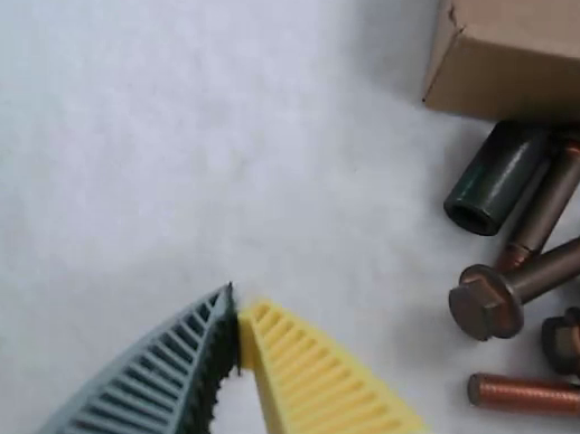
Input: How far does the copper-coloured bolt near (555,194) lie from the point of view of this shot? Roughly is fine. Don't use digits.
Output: one hundred sixty millimetres
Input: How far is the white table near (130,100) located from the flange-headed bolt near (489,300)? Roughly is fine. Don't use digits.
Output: one hundred forty millimetres
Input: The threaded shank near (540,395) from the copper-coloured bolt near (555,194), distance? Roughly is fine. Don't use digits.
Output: sixty-one millimetres
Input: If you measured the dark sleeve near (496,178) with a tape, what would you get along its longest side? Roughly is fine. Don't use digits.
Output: forty-one millimetres
